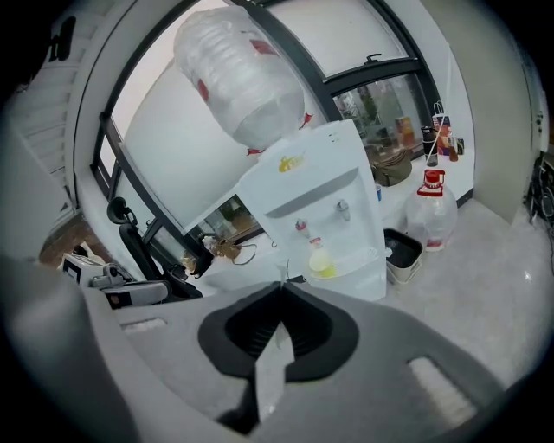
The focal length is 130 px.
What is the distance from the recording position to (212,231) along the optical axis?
129.0 centimetres

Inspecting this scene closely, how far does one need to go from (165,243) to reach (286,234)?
2.072 m

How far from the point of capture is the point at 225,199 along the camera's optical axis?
1032mm

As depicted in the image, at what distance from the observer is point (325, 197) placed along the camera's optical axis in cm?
31.4

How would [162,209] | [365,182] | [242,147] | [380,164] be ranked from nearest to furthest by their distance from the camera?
1. [365,182]
2. [380,164]
3. [242,147]
4. [162,209]

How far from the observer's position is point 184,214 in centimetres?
115.8

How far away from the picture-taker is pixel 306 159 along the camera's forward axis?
0.815ft

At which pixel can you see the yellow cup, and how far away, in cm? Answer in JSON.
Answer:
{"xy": [321, 263], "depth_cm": 38.8}

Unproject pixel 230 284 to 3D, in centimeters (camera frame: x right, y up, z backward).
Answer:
(-44.4, -59.0, -107.4)

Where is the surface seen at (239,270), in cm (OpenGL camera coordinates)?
(-31.1, -39.6, -94.7)

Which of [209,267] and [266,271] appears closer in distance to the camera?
[266,271]

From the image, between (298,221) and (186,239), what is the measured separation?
1.426 metres

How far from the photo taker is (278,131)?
280 millimetres

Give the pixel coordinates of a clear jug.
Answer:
(431, 212)

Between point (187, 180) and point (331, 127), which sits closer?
point (331, 127)

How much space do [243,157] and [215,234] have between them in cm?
88.3

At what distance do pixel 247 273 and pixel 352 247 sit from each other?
82.5 cm

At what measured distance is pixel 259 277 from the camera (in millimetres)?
967

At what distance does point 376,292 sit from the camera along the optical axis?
50.8 cm

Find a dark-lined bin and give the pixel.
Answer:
(403, 250)
